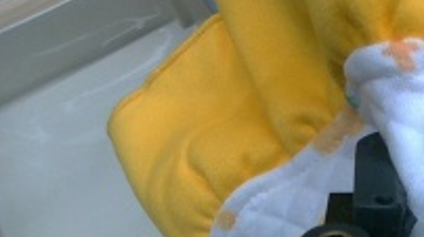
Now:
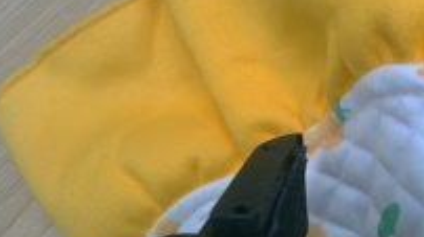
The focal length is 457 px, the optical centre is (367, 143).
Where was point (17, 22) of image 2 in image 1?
out of view
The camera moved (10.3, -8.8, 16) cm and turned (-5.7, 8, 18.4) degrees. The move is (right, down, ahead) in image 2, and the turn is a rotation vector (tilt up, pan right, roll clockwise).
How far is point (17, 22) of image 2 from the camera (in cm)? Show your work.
Same point in image 1: out of view, so can't triangulate
Depth by eye ≈ 17.9 cm
